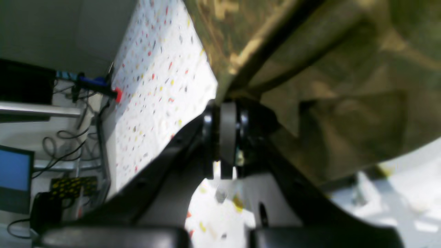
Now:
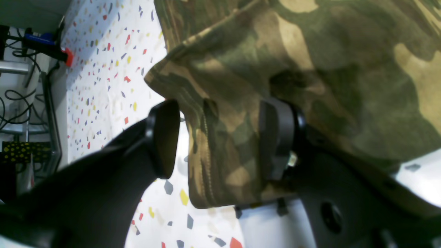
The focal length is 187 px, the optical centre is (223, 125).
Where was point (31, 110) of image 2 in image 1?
[83, 148]
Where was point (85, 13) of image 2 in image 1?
[132, 54]
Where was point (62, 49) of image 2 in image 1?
[113, 88]
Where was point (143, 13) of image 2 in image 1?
[184, 40]
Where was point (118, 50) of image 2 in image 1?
[161, 77]
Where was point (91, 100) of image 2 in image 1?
[138, 127]
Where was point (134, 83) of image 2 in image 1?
[177, 102]
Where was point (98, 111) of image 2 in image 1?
[144, 135]
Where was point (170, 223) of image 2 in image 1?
[223, 237]
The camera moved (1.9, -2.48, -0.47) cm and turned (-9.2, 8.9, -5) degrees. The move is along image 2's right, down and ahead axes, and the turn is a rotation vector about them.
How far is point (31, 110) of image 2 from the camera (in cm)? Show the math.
In image 1: (83, 148)
Lens distortion: small
Without the rotation = (83, 148) rotated by (9.2, -8.9, 5) degrees = (31, 104)
Disparity in y = 104 - 110 = -6 px, too small to triangulate
Depth by eye ≈ 67.8 cm
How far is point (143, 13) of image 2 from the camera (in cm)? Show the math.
In image 1: (184, 40)
Lens distortion: small
Without the rotation = (184, 40) rotated by (9.2, -8.9, 5) degrees = (157, -10)
Disparity in y = -10 - 13 = -23 px
Pixels from centre = -10 - 125 = -135 px
Depth = (focal length · move down - pixels from centre · move ahead) / disparity = (187 · (-2.48) - (-135) · (-0.47)) / (-23) = (-463.76 - 63.45) / (-23) = -527.21 / (-23) = 22.9 cm
